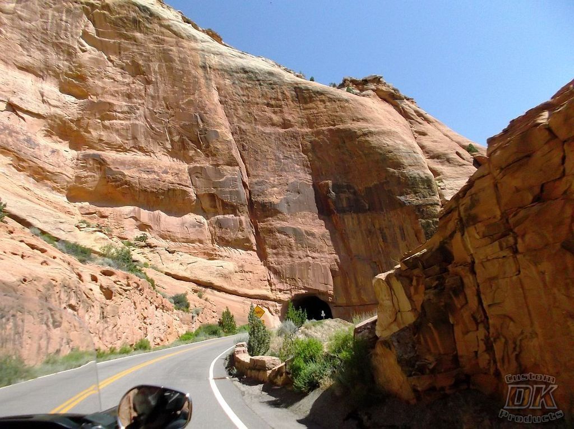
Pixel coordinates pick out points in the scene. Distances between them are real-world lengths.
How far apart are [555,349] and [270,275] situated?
31396mm

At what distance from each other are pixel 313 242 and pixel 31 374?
36.1m

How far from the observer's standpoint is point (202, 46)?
143 ft

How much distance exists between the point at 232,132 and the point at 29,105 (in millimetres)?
17055

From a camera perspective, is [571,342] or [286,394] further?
[286,394]

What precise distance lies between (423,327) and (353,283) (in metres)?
32.0

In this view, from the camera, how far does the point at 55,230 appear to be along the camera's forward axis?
25.5 meters

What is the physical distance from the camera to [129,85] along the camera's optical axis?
37469mm

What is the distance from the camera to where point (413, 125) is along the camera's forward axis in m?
51.7

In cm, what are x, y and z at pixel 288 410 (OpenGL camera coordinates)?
(3, -355, -752)

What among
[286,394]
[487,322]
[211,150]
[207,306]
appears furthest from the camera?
[211,150]

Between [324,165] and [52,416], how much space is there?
4085 cm

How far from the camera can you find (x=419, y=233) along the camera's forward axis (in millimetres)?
39062

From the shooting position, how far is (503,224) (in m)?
5.55

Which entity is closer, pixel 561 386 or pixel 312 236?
pixel 561 386

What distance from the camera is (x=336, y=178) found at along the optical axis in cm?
4138

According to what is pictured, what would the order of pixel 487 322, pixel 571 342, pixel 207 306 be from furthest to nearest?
pixel 207 306 > pixel 487 322 > pixel 571 342

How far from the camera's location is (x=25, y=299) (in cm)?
252

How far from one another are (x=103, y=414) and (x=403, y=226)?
38.9 m

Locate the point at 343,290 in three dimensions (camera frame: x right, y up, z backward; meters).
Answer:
(5.10, -6.83, -37.44)

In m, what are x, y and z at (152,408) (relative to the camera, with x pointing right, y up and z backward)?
(-0.83, -1.20, -2.55)

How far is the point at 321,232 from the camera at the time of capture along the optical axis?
128ft

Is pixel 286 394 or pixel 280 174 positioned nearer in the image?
pixel 286 394
